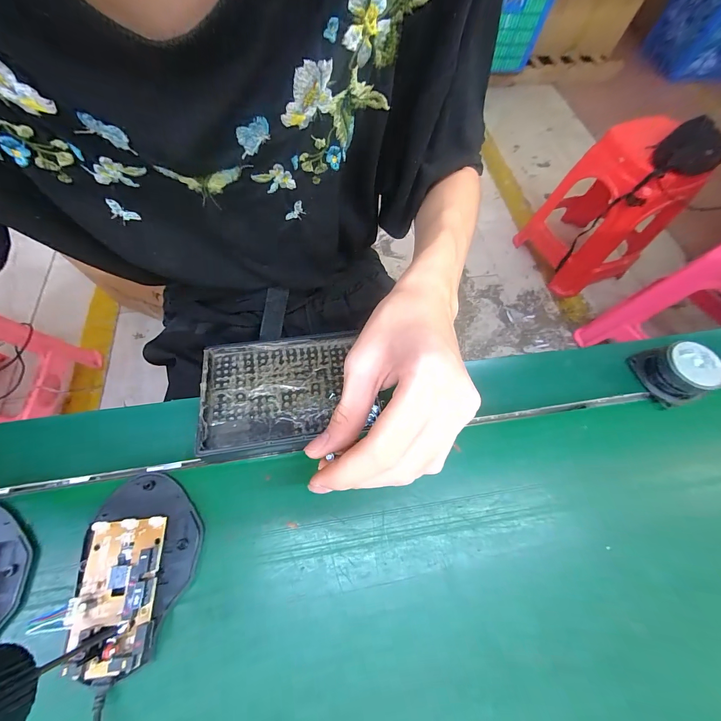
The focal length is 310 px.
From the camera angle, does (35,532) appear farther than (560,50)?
No

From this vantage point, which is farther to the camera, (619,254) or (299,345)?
(619,254)

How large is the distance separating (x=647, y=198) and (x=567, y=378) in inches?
37.15

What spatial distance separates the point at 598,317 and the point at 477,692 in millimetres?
1307

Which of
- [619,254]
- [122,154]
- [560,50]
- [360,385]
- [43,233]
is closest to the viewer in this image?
[360,385]

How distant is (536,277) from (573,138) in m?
0.85

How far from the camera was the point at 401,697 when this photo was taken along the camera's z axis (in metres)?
0.18

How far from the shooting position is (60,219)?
0.23m

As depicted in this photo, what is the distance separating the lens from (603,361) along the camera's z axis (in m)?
0.29

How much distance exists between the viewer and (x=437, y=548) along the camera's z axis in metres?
0.22

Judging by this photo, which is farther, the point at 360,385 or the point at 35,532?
the point at 35,532

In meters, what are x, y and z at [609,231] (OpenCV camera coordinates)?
(0.805, -0.417, 1.002)

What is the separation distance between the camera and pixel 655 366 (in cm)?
26.5

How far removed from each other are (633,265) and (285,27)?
1568mm

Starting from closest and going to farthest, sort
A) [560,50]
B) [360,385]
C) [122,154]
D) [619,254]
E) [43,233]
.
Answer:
[360,385] < [122,154] < [43,233] < [619,254] < [560,50]

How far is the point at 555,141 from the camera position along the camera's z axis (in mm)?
1539

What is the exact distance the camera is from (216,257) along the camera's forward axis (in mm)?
304

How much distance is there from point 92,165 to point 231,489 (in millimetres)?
242

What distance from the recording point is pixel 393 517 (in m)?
0.22

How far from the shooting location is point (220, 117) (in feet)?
0.61

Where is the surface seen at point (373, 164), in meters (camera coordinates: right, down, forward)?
(0.011, -0.172, 0.272)

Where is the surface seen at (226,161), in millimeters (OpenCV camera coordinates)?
(-94, -140, 217)

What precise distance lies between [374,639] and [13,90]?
36.6 cm
